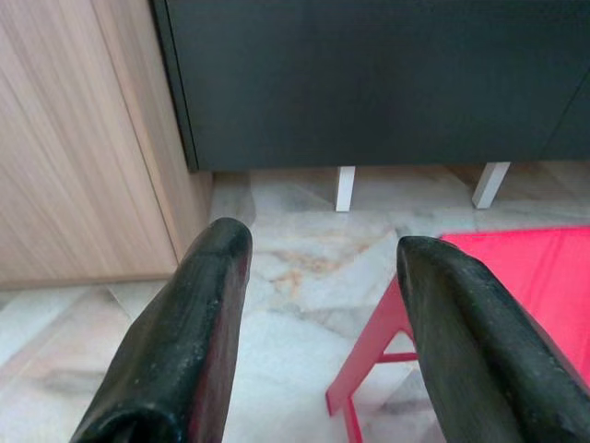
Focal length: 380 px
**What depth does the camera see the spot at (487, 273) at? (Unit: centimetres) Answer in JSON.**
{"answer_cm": 7.4}

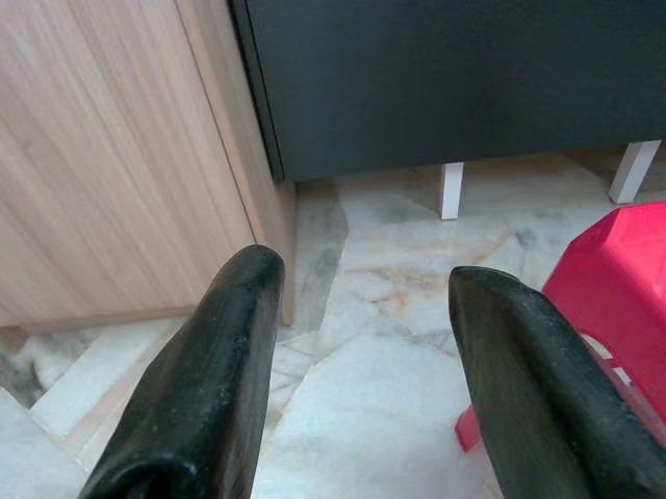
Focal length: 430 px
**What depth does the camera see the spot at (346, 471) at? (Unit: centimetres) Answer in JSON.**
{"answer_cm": 62.0}

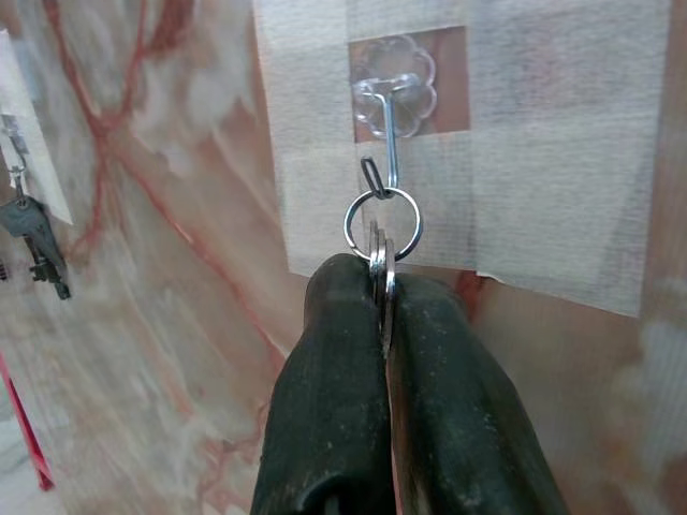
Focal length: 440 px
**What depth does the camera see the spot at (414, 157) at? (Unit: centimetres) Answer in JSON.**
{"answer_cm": 10.7}

